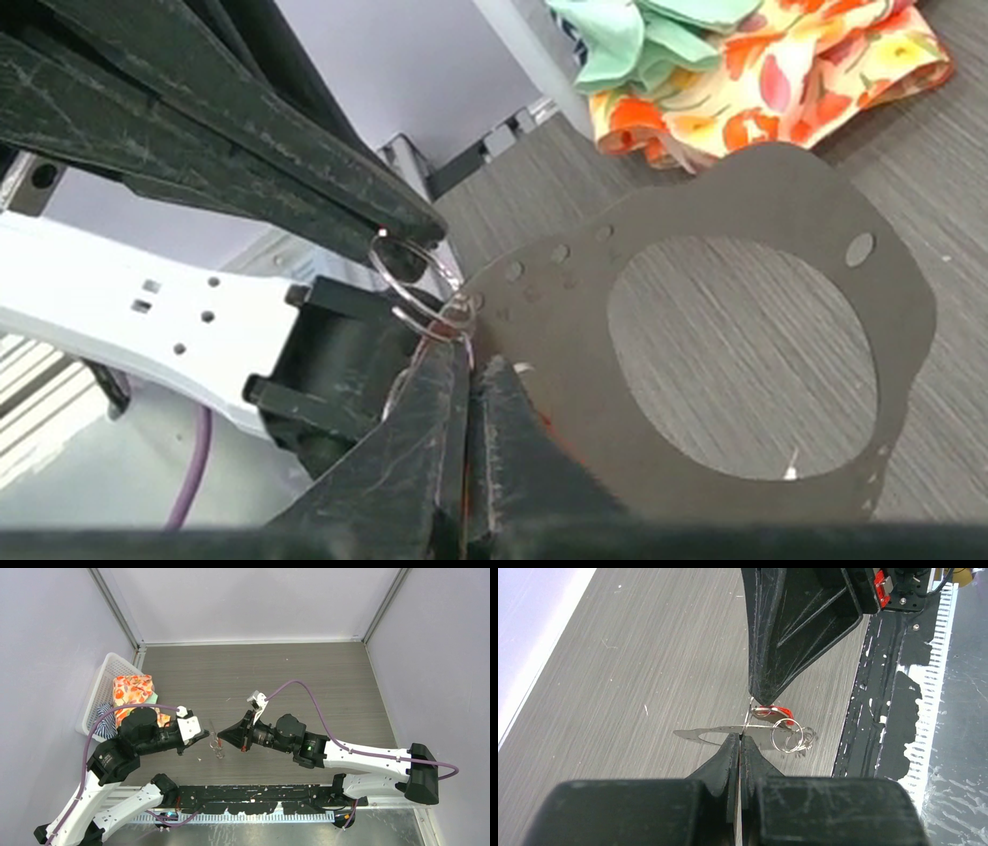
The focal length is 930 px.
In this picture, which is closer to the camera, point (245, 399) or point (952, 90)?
point (245, 399)

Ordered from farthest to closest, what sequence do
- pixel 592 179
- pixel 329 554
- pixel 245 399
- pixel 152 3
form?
1. pixel 592 179
2. pixel 245 399
3. pixel 152 3
4. pixel 329 554

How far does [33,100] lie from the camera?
141mm

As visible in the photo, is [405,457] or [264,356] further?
[264,356]

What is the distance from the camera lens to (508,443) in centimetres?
10.3

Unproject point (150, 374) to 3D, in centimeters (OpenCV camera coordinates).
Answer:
(-15.4, 4.2, 41.6)

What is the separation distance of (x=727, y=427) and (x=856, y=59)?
0.208 metres

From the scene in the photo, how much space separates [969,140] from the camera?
1.499 ft

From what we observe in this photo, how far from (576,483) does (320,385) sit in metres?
0.314

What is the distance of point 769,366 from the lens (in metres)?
0.450

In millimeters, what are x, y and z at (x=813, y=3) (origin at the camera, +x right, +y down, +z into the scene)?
(181, -157, 524)

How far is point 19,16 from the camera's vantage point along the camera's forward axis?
142mm

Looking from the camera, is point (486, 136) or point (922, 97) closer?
point (922, 97)

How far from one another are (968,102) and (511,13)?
251mm

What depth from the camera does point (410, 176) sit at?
69.5cm

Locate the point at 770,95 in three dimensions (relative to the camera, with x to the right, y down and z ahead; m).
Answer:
(0.142, -0.095, 0.475)

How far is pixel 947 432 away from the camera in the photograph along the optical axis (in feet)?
1.274

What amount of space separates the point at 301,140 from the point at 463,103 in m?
0.580

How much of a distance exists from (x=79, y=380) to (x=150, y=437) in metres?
0.142

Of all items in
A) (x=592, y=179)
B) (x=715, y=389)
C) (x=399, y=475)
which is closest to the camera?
(x=399, y=475)

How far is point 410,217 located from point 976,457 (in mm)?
313

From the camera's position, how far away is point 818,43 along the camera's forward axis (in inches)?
18.64

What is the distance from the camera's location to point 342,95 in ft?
2.270
